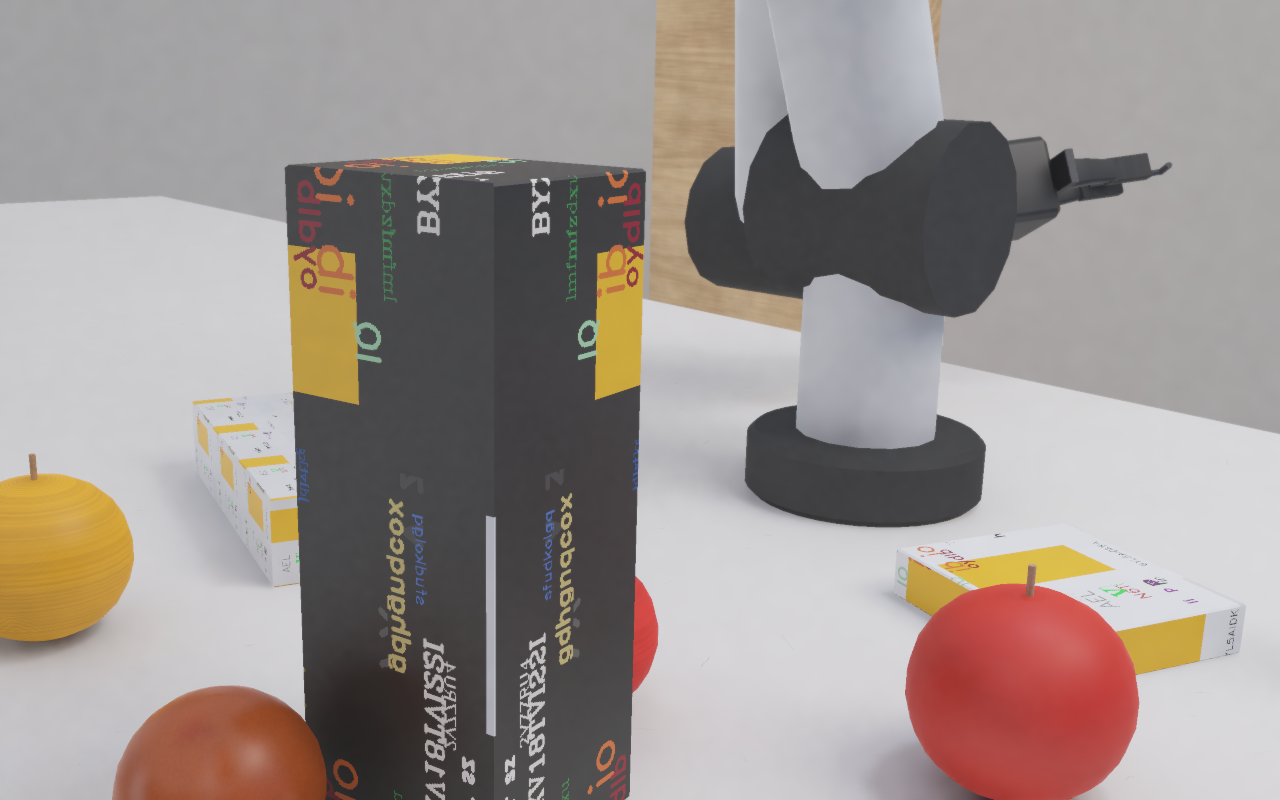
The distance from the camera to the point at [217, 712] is 36.5 cm.
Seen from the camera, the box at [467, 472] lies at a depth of 35.4 cm.
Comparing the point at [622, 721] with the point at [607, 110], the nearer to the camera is the point at [622, 721].
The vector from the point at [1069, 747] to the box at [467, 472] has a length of 19.9 cm.
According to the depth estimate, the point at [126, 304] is 123.7 cm from the camera.
